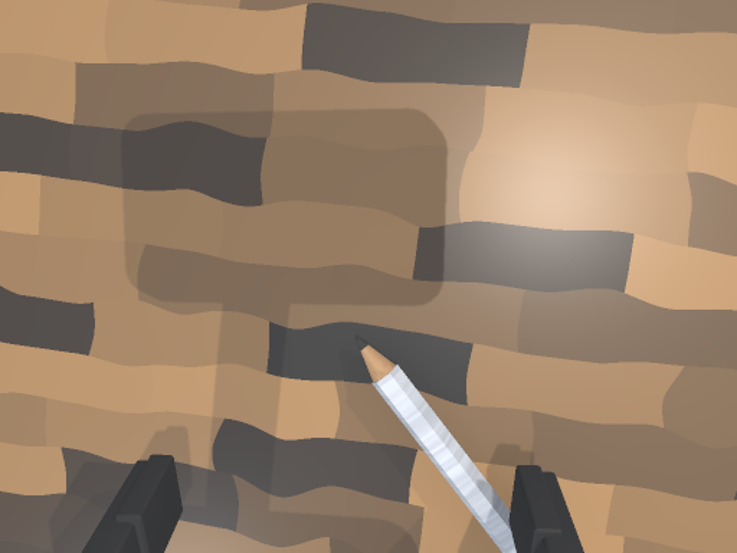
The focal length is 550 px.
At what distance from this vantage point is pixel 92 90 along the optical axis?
0.139 m

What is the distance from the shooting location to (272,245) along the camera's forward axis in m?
0.139

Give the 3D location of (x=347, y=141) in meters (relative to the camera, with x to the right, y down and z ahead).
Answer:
(-0.005, -0.033, 0.133)

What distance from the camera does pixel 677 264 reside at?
0.420ft

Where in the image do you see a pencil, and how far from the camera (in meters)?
(439, 447), 0.133 meters

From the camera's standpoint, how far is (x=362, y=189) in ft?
0.441

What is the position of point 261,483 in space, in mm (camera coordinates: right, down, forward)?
(-29, 55, 147)

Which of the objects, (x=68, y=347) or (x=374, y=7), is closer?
(x=374, y=7)

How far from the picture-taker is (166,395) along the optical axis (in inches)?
5.81

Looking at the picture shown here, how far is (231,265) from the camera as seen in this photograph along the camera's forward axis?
14.1cm

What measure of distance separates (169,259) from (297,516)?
7.6 cm

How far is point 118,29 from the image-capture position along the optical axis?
0.137 metres

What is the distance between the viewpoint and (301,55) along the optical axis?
0.433 feet

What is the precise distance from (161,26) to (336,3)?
0.043 metres

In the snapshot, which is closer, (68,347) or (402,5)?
(402,5)

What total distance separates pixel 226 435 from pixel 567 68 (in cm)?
12.4

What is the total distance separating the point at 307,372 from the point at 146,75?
0.084 metres
